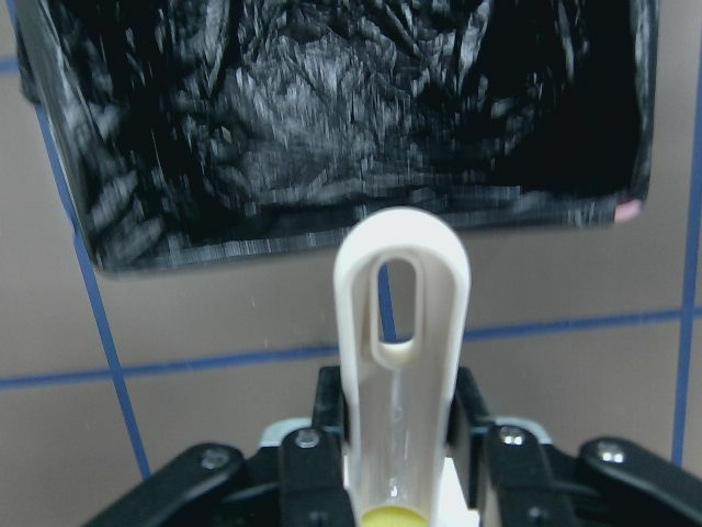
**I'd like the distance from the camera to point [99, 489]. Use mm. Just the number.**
471

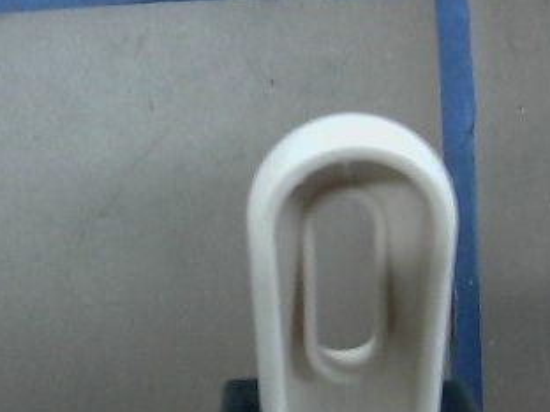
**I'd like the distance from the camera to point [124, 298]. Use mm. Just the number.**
273

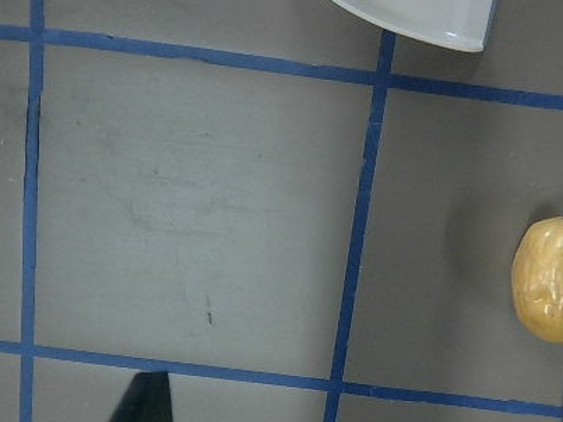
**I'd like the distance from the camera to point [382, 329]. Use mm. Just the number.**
490

